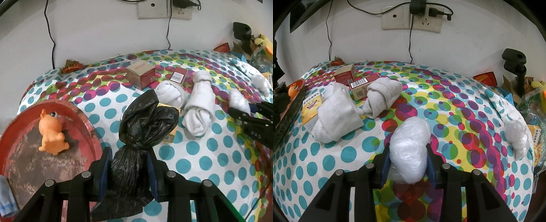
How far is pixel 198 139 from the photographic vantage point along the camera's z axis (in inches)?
7.43

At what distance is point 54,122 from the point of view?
7.06 inches

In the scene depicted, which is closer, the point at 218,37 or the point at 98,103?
the point at 98,103

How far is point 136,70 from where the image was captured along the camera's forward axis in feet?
0.79

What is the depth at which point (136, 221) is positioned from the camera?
120 millimetres

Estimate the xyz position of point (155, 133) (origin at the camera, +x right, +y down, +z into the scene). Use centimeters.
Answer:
(1.6, 1.9, 10.2)

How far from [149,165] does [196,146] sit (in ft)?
0.42

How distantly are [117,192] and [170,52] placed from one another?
39.3 centimetres

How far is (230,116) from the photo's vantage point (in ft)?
0.68

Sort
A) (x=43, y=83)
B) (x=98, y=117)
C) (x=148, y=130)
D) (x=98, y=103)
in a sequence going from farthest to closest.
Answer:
(x=43, y=83) → (x=98, y=103) → (x=98, y=117) → (x=148, y=130)

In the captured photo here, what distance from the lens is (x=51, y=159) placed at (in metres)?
0.18

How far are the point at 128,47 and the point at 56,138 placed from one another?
320mm

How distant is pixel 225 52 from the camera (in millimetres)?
384

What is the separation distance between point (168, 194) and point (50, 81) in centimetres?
37.4

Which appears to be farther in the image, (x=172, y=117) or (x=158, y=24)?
(x=158, y=24)

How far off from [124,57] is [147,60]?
0.231 ft

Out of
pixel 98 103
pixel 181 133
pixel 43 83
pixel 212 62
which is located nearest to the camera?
pixel 181 133

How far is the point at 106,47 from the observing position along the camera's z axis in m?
0.34

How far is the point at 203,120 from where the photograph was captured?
16.9 cm

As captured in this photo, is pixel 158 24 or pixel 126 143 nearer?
pixel 126 143

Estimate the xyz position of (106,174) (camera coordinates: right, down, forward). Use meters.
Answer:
(-0.022, 0.049, 0.085)

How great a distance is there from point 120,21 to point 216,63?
318 mm

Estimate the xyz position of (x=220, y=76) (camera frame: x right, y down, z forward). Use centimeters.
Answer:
(23.8, -10.1, 28.9)
